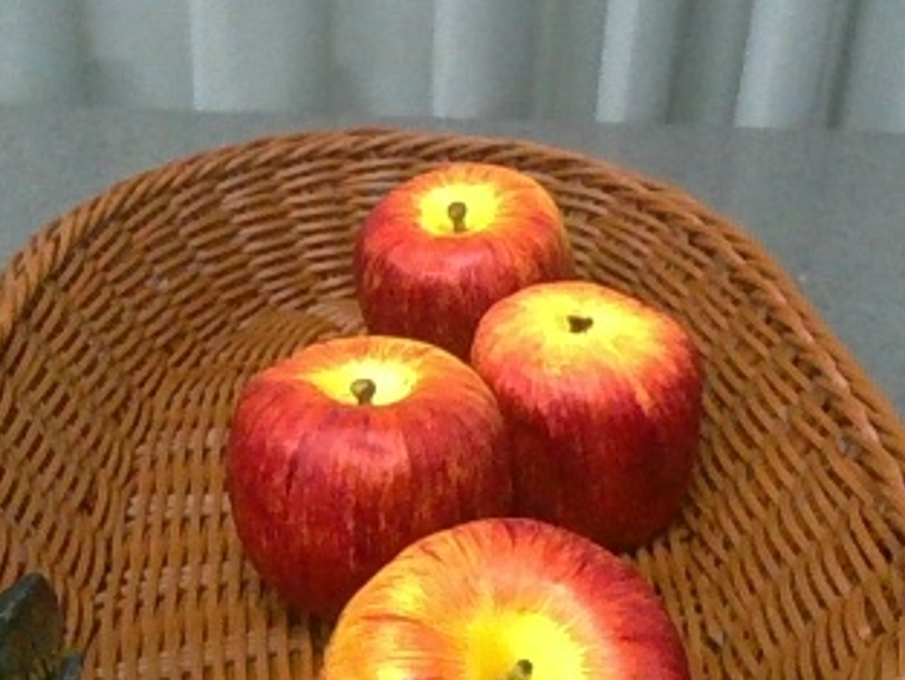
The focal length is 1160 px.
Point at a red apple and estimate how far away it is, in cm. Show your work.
Pixel: (368, 441)
Opposite edges: (238, 529), (477, 383)
Apparent size = √((477 − 238)² + (529 − 383)²) = 280 px
True size ≈ 6.8 cm
Distance = focal length × true size ÷ apparent size = 1160 × 6.8 ÷ 280 = 28.2 cm
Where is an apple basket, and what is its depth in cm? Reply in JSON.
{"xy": [59, 447], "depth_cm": 32.3}
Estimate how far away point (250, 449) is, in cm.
27.4
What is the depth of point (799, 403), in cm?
31.0
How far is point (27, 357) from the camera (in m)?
0.325
